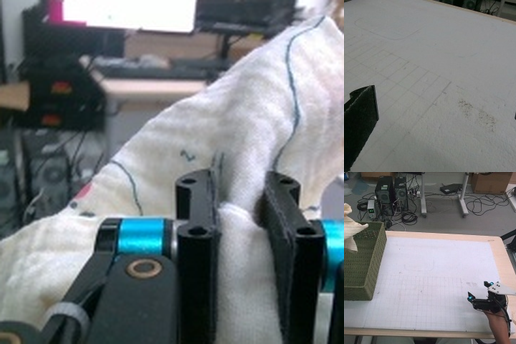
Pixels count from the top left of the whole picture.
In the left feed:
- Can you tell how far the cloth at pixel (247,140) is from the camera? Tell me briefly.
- Looks like 12.4 cm.
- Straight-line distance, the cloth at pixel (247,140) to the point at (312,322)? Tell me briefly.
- About 5.9 cm.
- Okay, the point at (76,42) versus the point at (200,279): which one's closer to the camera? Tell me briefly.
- The point at (200,279), by the look of it.
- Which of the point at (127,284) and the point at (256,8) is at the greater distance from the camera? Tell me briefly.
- The point at (256,8), I'd say.
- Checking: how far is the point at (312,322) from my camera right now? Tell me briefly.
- I'd estimate 8.1 cm.
